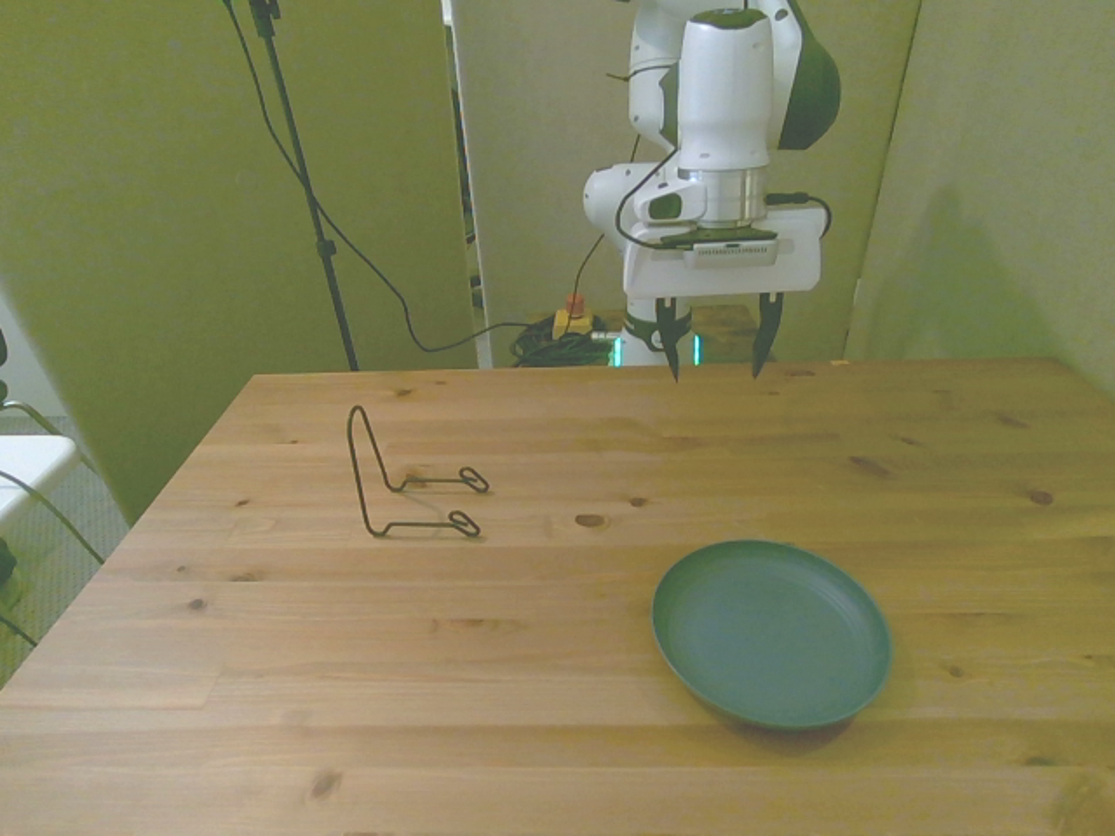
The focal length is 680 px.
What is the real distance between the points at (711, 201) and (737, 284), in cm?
9.6
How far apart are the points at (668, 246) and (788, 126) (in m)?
0.170
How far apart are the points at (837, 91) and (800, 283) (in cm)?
19.2
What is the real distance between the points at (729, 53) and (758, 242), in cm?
17.5
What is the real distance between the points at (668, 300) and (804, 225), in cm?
14.8
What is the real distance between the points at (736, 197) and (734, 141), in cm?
4.8
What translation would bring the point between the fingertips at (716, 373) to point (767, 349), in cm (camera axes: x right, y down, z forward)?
4.8, -2.4, -2.8
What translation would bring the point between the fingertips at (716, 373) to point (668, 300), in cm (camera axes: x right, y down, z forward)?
-6.1, -7.3, -4.5
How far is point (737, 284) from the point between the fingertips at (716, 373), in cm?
10.7
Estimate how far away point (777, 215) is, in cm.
67.2
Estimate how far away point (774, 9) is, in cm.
72.7
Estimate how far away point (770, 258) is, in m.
0.679
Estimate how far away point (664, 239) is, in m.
0.670
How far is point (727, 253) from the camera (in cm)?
68.1
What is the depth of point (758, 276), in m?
0.687
